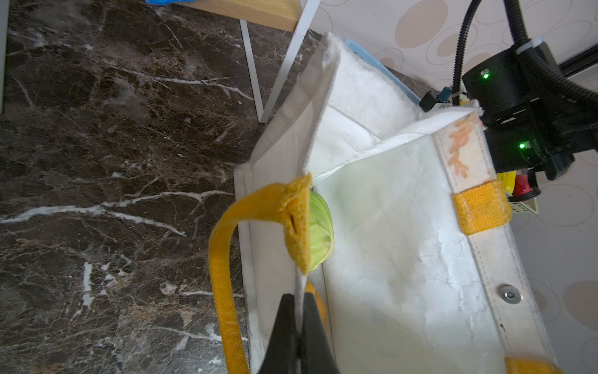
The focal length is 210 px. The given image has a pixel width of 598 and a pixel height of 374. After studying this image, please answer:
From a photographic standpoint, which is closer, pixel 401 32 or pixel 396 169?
pixel 396 169

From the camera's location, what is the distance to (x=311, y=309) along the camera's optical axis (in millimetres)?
81

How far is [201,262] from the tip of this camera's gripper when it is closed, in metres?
0.200

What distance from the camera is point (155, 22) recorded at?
0.311 metres

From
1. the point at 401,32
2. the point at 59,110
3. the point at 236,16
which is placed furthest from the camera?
the point at 401,32

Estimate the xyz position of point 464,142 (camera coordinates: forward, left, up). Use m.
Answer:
(0.162, -0.131, 0.032)

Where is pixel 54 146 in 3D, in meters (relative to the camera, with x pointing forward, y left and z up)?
(0.226, 0.264, 0.042)

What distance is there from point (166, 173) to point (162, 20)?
0.231 meters

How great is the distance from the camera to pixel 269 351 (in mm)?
65

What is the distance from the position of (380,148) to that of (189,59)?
0.310 meters

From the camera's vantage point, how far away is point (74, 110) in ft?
0.793

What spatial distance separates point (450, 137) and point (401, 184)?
2.41 inches

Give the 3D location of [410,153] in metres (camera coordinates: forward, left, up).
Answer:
(0.193, -0.106, 0.029)

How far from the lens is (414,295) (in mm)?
236

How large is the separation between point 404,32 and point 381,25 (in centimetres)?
6.4

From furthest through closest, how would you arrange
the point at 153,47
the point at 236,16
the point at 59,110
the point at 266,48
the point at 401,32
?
1. the point at 401,32
2. the point at 266,48
3. the point at 153,47
4. the point at 59,110
5. the point at 236,16

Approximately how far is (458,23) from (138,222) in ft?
2.325

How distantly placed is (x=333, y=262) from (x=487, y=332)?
6.58 inches

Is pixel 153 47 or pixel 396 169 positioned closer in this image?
pixel 396 169

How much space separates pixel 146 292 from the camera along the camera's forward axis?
0.226m

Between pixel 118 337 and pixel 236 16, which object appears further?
pixel 118 337

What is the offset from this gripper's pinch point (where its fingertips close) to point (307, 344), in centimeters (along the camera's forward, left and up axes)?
(-2.7, -0.5, 0.4)

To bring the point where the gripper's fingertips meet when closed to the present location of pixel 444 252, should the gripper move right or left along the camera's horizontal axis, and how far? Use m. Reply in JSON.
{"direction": "right", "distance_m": 0.147}

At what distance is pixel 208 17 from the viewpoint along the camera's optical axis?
13.86 inches

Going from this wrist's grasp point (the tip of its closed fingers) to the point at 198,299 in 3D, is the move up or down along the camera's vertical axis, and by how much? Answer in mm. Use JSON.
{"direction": "down", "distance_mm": 72}

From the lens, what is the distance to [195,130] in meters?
0.294

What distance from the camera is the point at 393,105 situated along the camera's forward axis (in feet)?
0.463
